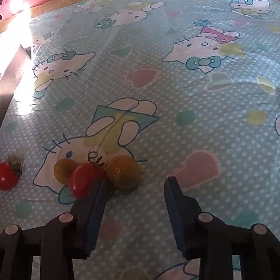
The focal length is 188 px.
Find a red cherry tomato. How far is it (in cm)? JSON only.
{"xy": [84, 178], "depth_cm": 13.2}
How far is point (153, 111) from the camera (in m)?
0.17
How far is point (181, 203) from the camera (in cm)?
8.7
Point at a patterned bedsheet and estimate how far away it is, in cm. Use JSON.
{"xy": [200, 109], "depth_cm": 16.2}
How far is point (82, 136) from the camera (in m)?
0.17
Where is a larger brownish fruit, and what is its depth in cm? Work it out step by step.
Pixel: (125, 172)
Endpoints: (115, 155), (132, 189)
Span in pixels = √((132 - 115)² + (189 - 155)²) = 38 px
True span ≈ 2.8 cm
Distance = focal length · true span / span in pixels = 188 · 2.8 / 38 = 13.9 cm
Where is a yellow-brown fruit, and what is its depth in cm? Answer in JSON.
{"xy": [64, 169], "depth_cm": 15.1}
